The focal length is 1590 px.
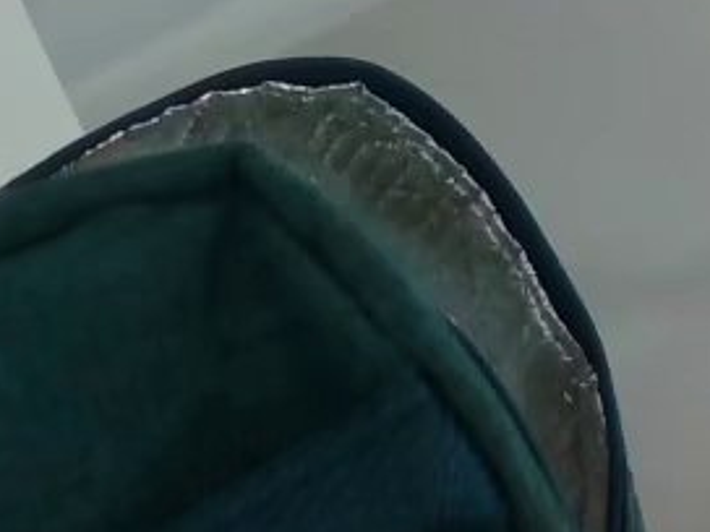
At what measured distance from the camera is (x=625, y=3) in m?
1.337

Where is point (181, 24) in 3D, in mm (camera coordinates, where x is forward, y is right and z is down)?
(1152, -126, -177)

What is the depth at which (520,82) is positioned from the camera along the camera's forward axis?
1342 millimetres

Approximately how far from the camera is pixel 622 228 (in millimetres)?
1386

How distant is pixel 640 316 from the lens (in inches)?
55.73

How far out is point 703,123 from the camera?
137.3 centimetres

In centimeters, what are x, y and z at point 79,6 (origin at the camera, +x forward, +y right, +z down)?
(100.9, -17.6, -16.8)

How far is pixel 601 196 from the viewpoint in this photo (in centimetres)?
137.5

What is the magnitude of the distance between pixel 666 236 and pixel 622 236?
0.123 ft

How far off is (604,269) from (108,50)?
19.45 inches

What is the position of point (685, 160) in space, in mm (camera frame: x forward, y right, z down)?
(1378, 273, -89)

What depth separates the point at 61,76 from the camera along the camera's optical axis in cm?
114.9

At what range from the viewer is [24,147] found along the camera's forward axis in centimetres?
68.2

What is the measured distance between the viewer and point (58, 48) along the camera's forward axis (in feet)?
3.517
